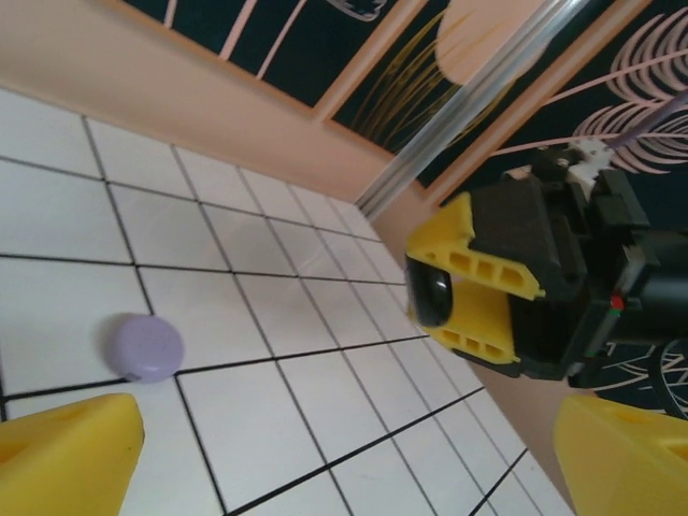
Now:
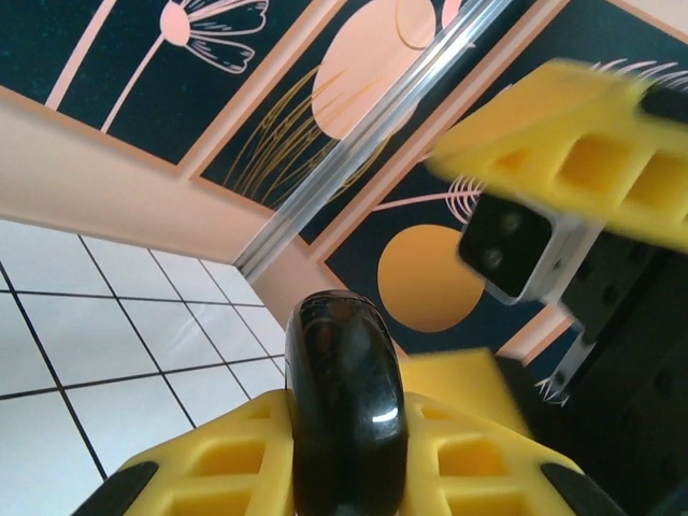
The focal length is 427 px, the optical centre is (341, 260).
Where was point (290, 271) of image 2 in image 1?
[406, 213]
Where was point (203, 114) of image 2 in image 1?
[338, 61]
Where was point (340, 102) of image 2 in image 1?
[464, 46]
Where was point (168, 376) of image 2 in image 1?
[304, 284]
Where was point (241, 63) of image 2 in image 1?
[373, 11]
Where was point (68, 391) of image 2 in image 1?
[239, 277]
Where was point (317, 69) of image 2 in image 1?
[443, 13]
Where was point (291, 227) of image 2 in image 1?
[409, 171]
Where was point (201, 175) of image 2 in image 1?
[332, 118]
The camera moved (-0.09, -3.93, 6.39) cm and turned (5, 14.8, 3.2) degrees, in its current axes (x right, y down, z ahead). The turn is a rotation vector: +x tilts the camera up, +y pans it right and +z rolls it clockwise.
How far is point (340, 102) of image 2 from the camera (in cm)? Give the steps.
Same point in image 1: (464, 46)
Lens distortion: small
Corrected for the turn = (464, 46) rotated by (-5, -14.8, -3.2) degrees = (338, 94)
Disparity in y = 94 - 102 = -8 px, too small to triangulate
Estimated depth: about 67.4 cm
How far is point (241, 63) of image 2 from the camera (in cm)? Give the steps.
Same point in image 1: (373, 11)
Lens distortion: small
Corrected for the turn = (373, 11) rotated by (-5, -14.8, -3.2) degrees = (250, 57)
Disparity in x = 250 - 241 = 9 px, too small to triangulate
Estimated depth: about 50.0 cm
